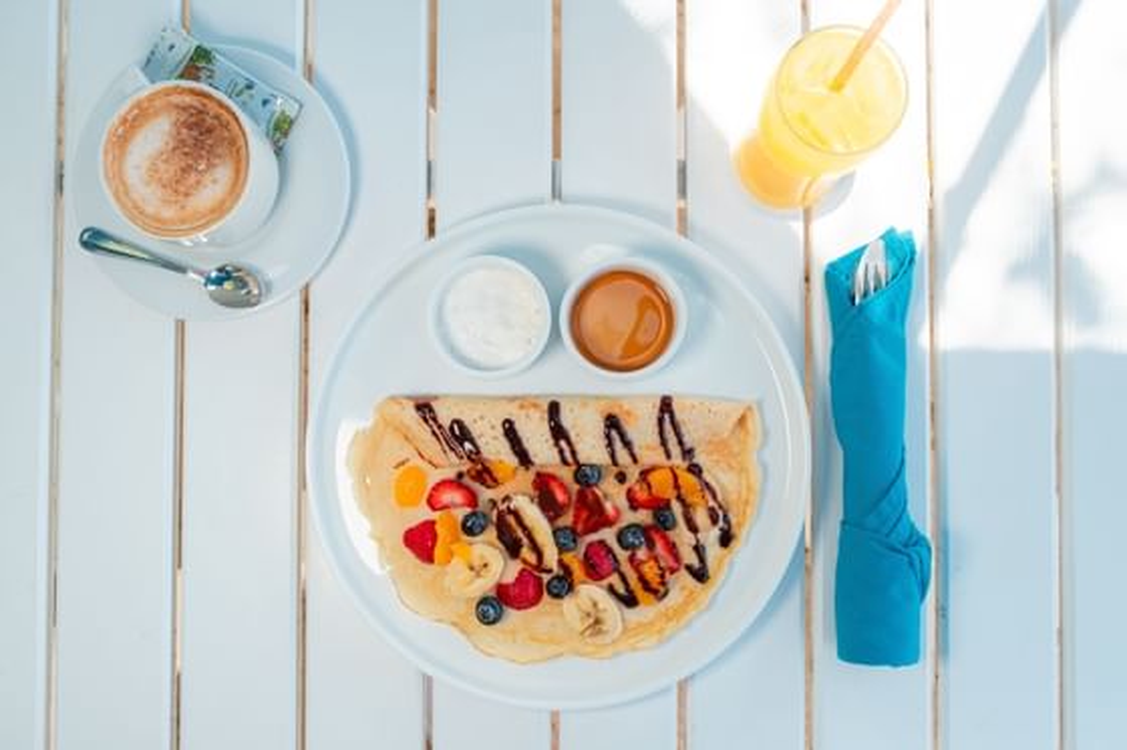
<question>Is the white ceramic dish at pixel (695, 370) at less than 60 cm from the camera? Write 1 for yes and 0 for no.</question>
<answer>0</answer>
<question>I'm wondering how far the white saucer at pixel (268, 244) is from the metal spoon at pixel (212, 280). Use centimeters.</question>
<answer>Approx. 3.8 cm.</answer>
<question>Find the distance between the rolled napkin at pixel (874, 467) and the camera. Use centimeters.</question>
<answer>Approx. 81.5 cm.</answer>
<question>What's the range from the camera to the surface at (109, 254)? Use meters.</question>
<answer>Approx. 0.835 m.</answer>
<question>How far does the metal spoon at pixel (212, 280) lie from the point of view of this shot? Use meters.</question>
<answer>Approx. 0.827 m.</answer>
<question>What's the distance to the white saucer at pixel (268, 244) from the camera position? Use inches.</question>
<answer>Approx. 32.9 in.</answer>
